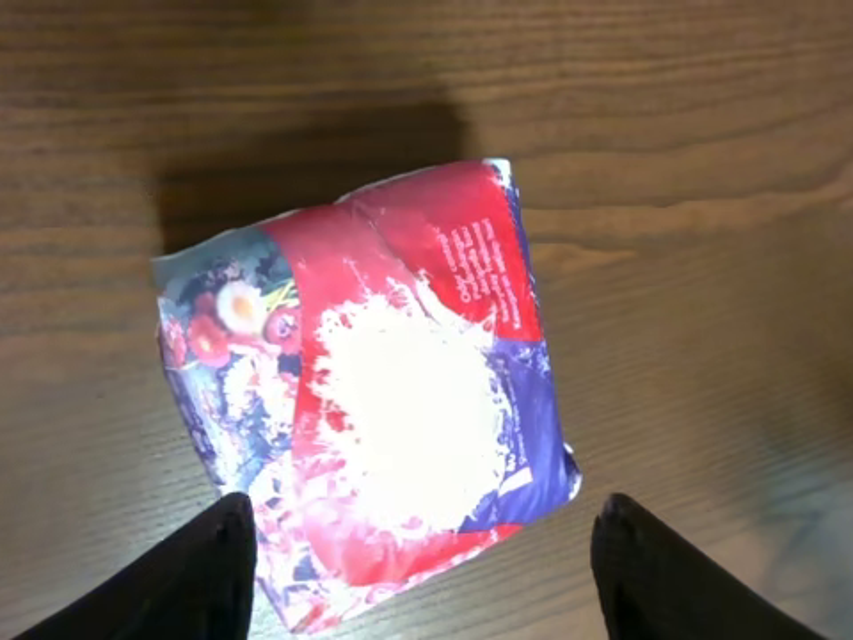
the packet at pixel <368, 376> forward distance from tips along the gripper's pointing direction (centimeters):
7.8
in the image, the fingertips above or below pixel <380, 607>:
above
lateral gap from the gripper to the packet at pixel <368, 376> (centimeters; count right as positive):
-1.5
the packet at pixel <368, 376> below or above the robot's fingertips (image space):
above
